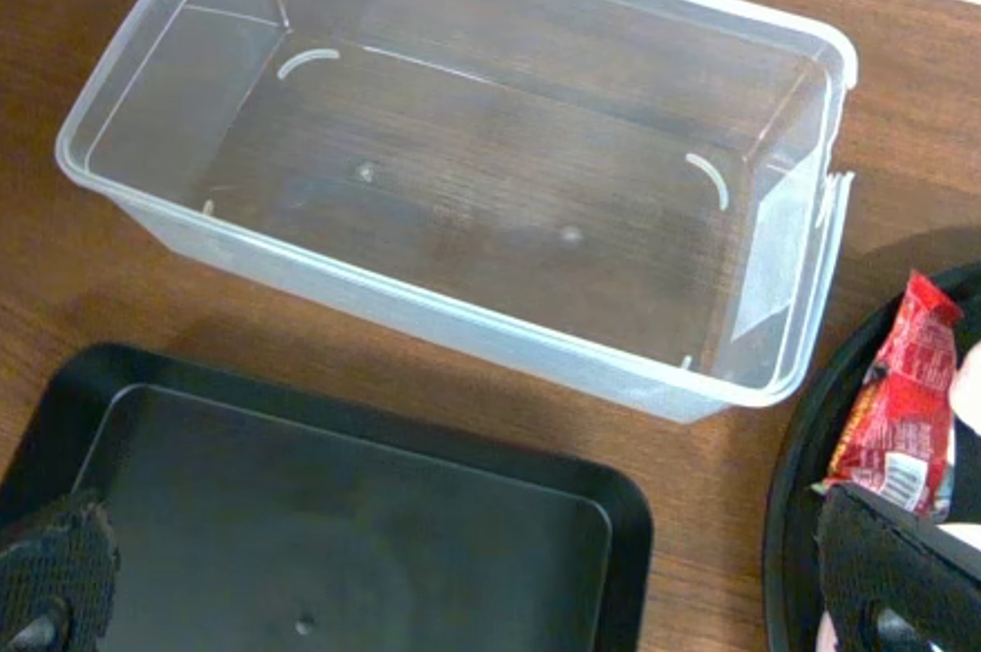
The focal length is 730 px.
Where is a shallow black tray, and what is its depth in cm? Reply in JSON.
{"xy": [351, 539], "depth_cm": 33.0}
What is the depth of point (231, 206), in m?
0.401
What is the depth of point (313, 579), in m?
0.323
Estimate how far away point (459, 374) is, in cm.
36.3
